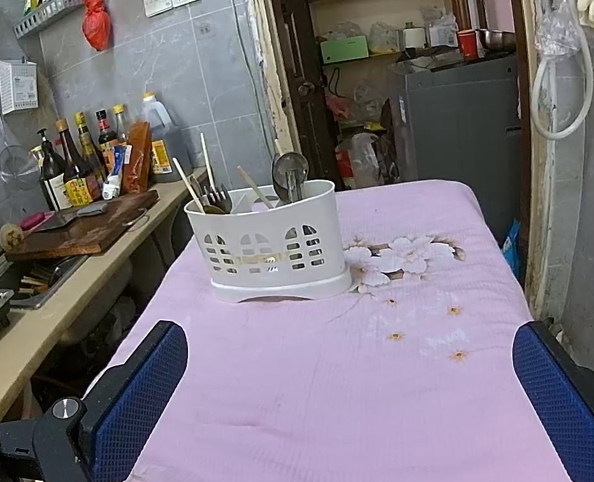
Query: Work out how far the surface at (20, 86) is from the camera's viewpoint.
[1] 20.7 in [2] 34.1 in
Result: [2] 34.1 in
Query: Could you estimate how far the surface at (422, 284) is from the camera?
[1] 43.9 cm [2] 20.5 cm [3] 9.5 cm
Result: [1] 43.9 cm
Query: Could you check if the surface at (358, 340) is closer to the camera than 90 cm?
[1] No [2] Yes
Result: [2] Yes
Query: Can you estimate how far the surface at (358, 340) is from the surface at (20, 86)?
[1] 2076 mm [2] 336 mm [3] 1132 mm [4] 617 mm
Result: [3] 1132 mm
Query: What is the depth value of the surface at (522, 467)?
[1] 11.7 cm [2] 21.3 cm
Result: [2] 21.3 cm
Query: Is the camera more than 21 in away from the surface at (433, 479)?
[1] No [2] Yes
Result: [1] No
